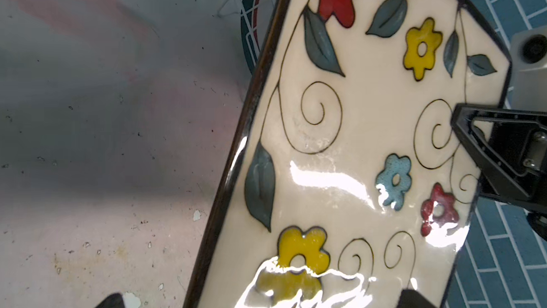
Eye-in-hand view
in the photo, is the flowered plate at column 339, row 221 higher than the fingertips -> Yes.
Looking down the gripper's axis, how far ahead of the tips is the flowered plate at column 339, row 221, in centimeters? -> 5.5 cm in the pointing direction.
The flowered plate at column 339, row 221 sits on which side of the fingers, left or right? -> The answer is right.
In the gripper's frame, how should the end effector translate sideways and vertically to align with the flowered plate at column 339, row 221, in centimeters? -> It's 4.2 cm to the right and 2.1 cm down in the gripper's frame.
